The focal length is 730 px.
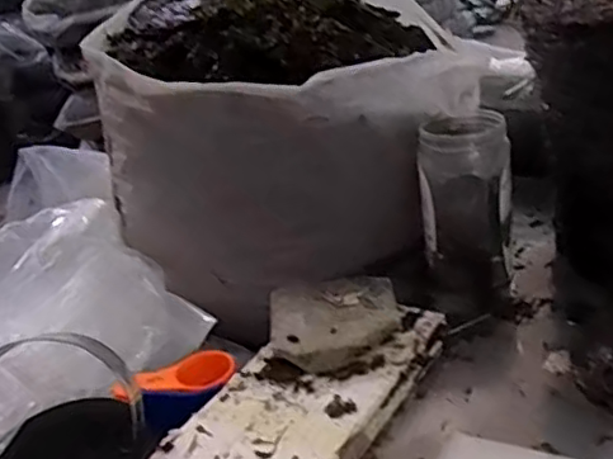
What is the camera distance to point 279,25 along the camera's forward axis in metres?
1.04

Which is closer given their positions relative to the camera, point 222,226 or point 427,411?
point 427,411

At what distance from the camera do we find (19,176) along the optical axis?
1.73 meters

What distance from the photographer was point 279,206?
1087 mm

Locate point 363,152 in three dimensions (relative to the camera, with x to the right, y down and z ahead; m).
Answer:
(0.079, -0.107, 1.015)

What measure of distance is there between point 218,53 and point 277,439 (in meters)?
0.56

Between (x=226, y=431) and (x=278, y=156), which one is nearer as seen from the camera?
(x=226, y=431)

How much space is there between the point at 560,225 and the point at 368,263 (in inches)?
11.23

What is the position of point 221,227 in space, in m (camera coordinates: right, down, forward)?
(-0.133, -0.003, 1.150)

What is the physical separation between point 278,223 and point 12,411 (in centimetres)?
44.0

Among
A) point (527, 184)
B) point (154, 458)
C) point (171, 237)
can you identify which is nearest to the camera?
point (154, 458)

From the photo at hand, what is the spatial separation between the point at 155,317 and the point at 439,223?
1.543ft

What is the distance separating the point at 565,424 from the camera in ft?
2.38

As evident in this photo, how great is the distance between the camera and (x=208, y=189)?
1.14 m

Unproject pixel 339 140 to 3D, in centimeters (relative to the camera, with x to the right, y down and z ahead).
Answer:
(4.5, -12.3, 100.0)

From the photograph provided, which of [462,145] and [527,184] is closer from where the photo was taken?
[462,145]

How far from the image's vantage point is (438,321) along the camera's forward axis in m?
0.90

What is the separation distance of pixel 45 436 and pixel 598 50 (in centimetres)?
78.7

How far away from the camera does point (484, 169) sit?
3.247ft

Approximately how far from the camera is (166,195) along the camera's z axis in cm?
118.8

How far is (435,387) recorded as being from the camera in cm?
82.0

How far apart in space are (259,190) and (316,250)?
124mm

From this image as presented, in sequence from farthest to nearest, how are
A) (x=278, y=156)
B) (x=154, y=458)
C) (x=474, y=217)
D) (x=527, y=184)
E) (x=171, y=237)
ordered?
(x=527, y=184), (x=171, y=237), (x=278, y=156), (x=474, y=217), (x=154, y=458)
